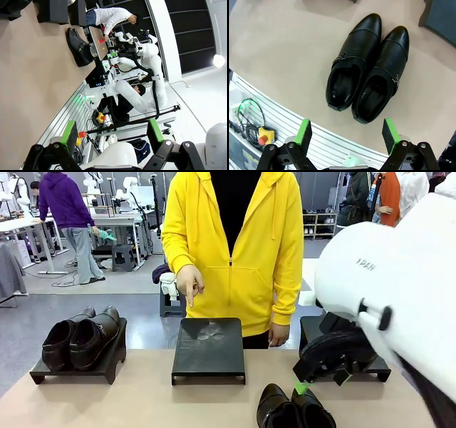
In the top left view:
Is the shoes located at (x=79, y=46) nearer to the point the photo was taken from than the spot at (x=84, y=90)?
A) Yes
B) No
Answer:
A) Yes
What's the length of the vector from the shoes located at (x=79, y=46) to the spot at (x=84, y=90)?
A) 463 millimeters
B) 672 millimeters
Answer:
A) 463 millimeters
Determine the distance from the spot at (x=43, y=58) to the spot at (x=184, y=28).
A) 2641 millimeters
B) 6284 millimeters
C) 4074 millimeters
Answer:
C) 4074 millimeters
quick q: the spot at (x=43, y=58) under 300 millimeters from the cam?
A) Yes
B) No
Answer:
B) No
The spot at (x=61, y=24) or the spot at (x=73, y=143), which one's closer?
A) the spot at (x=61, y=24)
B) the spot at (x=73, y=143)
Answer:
B) the spot at (x=73, y=143)
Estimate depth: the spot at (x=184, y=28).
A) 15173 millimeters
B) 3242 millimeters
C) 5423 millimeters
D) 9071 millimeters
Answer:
B) 3242 millimeters
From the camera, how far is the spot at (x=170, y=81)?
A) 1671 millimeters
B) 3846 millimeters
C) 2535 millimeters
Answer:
B) 3846 millimeters
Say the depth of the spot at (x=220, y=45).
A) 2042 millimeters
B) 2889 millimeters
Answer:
B) 2889 millimeters
